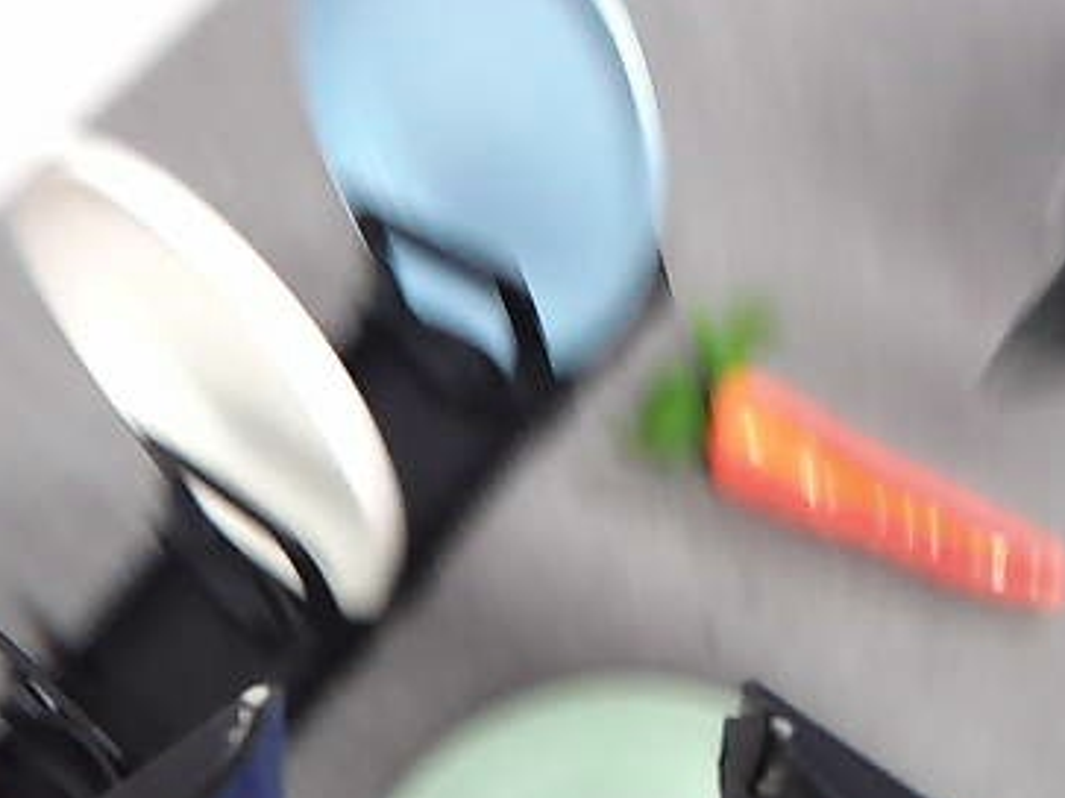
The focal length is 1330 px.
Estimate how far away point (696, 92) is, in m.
0.683
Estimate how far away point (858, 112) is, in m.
0.645
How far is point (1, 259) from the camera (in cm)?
76.9
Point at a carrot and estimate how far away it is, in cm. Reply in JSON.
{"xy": [784, 459], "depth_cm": 51.6}
